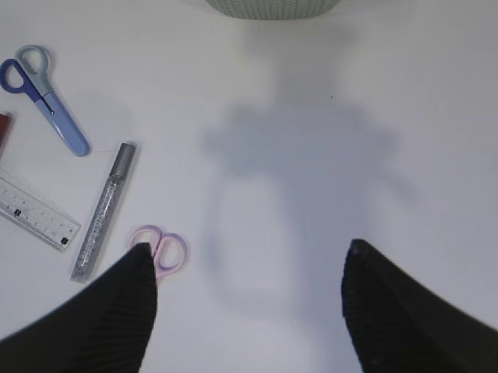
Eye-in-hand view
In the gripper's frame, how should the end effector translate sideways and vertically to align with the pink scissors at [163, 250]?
7.2 cm to the left, 13.4 cm down.
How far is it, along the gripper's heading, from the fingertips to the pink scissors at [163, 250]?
18.7 cm.
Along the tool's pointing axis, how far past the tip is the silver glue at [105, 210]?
20.2 cm.
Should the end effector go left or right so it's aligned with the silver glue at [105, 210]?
Left.
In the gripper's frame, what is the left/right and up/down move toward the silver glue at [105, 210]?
12.3 cm to the left, 10.0 cm down.
